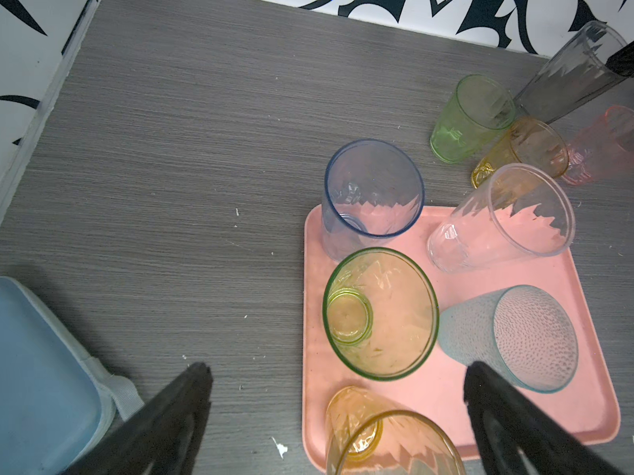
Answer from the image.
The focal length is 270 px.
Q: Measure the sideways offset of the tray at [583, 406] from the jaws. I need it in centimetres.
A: 30.5 to the right
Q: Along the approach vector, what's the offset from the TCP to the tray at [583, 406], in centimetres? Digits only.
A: 13.3
